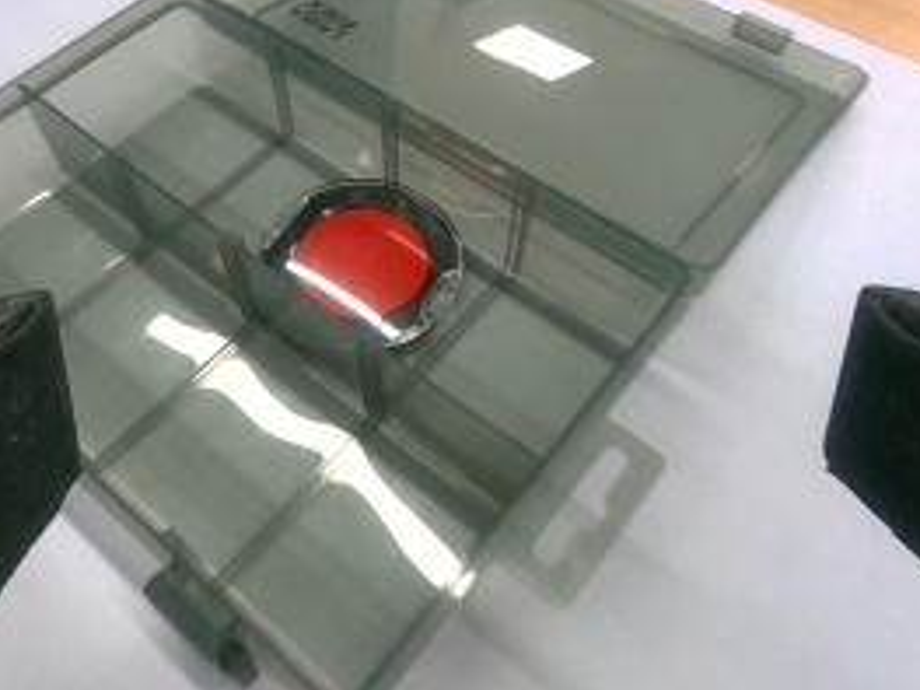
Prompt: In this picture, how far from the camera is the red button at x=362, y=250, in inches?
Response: 9.2 in.

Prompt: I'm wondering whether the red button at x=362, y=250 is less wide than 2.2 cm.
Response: No.

